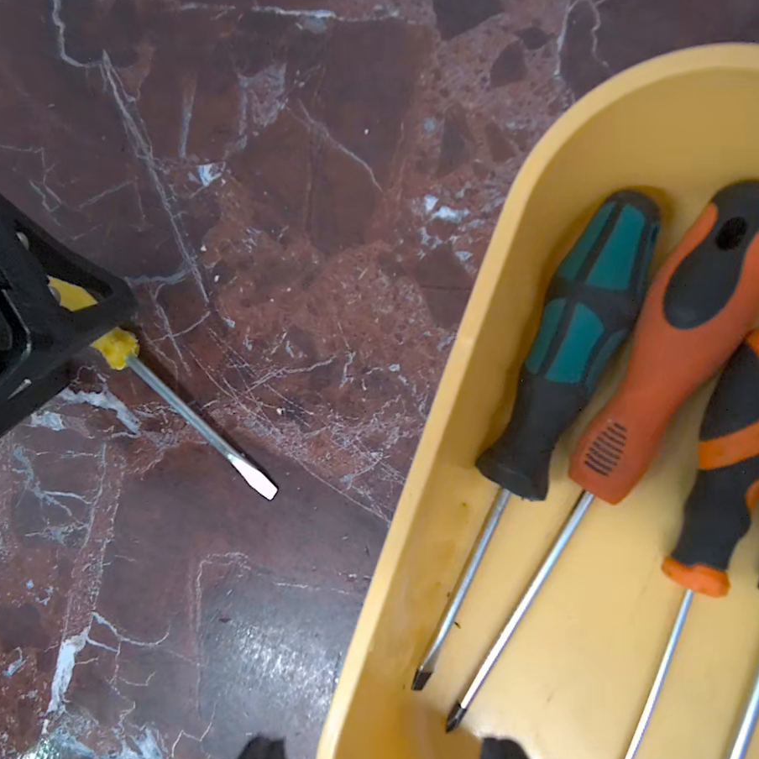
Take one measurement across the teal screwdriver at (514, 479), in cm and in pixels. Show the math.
Actual span ≈ 17.1 cm
Edges: (428, 679), (640, 192)
Apparent span = √((640 − 428)² + (679 − 192)²) = 531 px
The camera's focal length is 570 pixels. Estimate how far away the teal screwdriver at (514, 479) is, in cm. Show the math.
Distance = focal length × actual span ÷ apparent span = 570 × 17.1 ÷ 531 = 18.4 cm
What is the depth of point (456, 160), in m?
0.228
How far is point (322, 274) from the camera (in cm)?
24.2
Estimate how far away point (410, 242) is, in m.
0.231
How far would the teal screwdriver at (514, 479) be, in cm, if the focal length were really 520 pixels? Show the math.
Distance = focal length × actual span ÷ apparent span = 520 × 17.1 ÷ 531 = 16.7 cm
